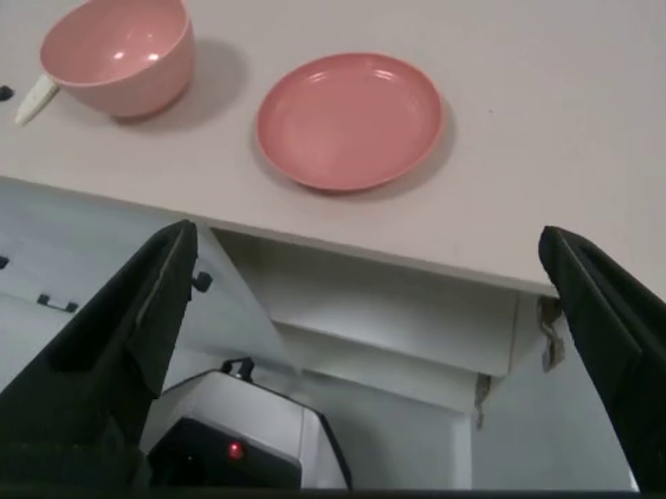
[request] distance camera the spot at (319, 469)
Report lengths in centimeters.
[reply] The depth is 99.7 cm.
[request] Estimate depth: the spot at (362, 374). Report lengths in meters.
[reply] I'd estimate 0.980 m.
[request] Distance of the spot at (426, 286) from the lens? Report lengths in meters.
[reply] Approximately 0.755 m.
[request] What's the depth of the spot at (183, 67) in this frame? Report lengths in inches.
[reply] 17.2 in, roughly.
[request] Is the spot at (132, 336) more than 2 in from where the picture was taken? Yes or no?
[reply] Yes.
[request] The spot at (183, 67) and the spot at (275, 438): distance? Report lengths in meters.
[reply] The distance is about 0.852 m.
